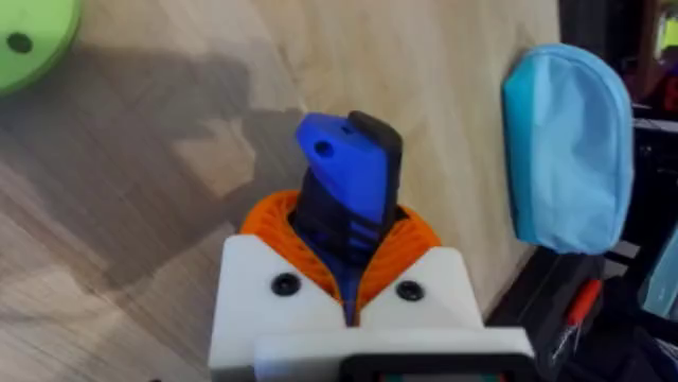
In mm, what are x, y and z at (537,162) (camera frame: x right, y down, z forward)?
(184, -21, 368)

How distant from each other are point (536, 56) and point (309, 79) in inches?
9.07

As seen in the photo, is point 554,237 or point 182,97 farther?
point 554,237

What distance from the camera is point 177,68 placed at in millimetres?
171

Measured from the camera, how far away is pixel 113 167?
163 mm

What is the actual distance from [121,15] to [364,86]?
13.8 centimetres

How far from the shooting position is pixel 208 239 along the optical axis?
0.199m

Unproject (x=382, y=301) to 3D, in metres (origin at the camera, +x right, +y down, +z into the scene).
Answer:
(0.013, 0.037, 0.123)

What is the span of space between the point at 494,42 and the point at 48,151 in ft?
1.057

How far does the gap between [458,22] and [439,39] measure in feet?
0.086

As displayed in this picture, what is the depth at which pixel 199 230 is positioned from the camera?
0.195 metres

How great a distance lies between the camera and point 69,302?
0.537 feet

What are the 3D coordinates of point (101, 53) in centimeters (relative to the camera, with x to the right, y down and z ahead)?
(-9.5, -5.2, 15.1)

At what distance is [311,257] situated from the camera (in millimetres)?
151

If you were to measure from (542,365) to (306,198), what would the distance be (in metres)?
0.407

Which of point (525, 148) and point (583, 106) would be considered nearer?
point (583, 106)

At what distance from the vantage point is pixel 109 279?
0.172 m

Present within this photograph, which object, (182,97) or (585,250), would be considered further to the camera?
(585,250)

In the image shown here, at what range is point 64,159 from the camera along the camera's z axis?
0.495 feet

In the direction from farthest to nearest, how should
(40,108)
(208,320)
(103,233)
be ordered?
1. (208,320)
2. (103,233)
3. (40,108)

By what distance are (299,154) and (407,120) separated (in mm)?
95

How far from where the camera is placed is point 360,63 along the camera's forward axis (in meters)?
0.239

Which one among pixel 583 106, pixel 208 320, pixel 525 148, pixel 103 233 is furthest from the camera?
pixel 525 148
